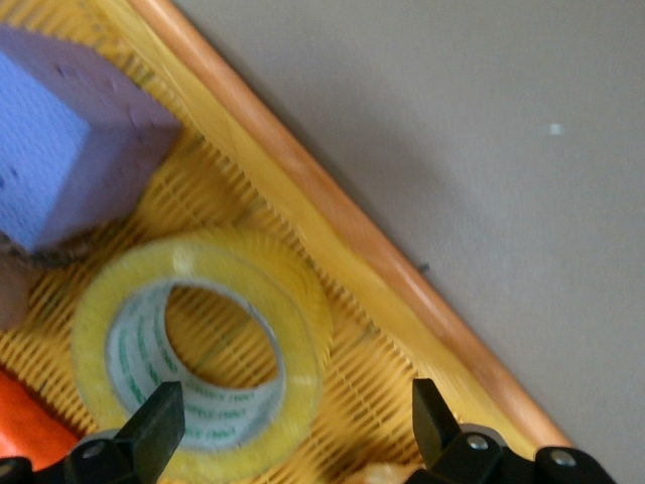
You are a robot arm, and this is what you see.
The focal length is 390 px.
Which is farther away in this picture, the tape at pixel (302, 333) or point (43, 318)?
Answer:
point (43, 318)
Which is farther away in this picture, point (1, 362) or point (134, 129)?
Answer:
point (1, 362)
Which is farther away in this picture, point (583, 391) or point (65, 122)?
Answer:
point (583, 391)
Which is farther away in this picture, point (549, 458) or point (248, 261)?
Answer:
point (248, 261)
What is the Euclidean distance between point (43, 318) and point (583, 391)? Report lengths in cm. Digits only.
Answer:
29.7
